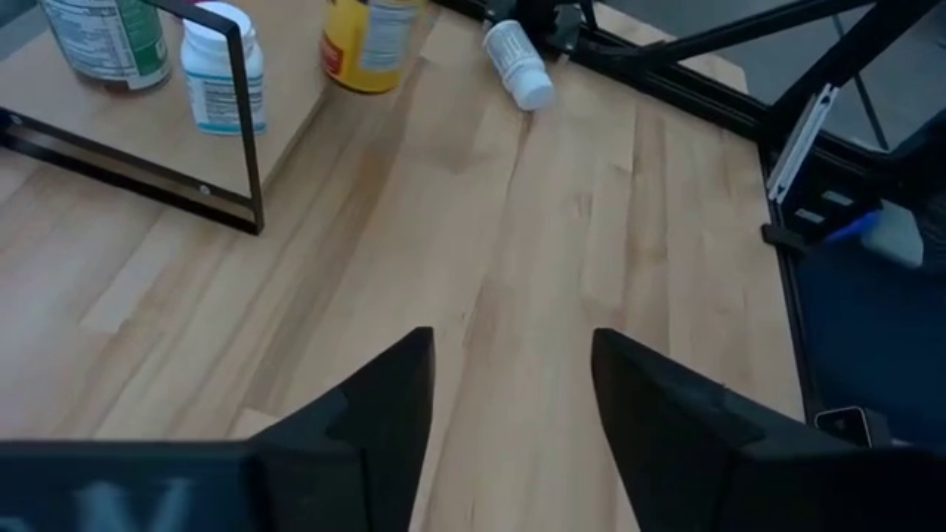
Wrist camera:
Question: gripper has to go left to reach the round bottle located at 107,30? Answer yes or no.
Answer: Yes.

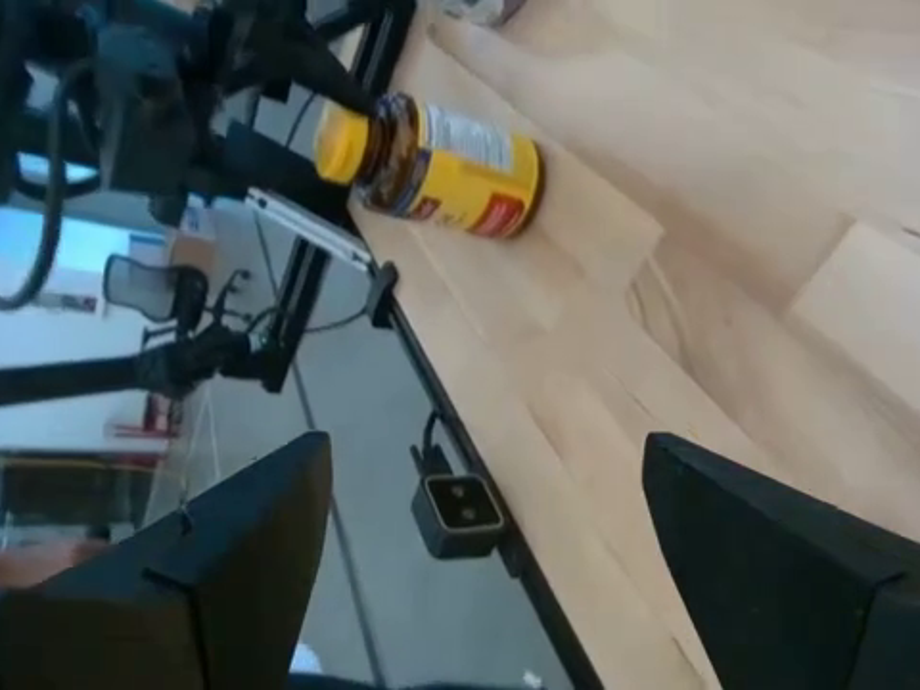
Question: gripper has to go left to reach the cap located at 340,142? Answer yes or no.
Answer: Yes.

